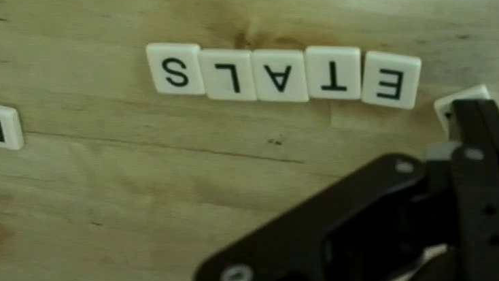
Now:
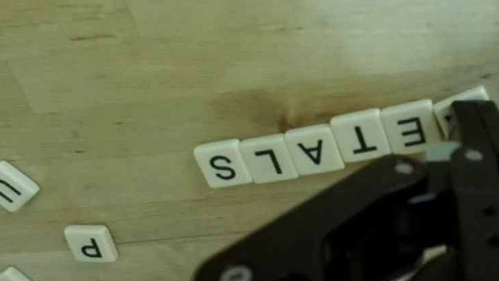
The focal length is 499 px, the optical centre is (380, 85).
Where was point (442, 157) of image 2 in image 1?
on the gripper
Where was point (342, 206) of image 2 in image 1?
on the gripper
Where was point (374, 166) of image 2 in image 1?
on the gripper
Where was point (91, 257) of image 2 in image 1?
out of view
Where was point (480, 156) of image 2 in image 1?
on the gripper
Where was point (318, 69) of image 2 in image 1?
out of view
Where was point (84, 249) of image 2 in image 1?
out of view
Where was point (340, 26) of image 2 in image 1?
out of view
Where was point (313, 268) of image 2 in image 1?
on the gripper
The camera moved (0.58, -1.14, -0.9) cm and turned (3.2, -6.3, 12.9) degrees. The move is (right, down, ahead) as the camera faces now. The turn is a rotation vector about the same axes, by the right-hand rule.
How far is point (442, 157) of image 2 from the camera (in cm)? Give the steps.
Match in image 1: it moves with the camera, so can't triangulate
Depth by eye ≈ 13.8 cm
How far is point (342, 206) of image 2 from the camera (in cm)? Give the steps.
Match in image 1: it moves with the camera, so can't triangulate
Depth by eye ≈ 10.5 cm
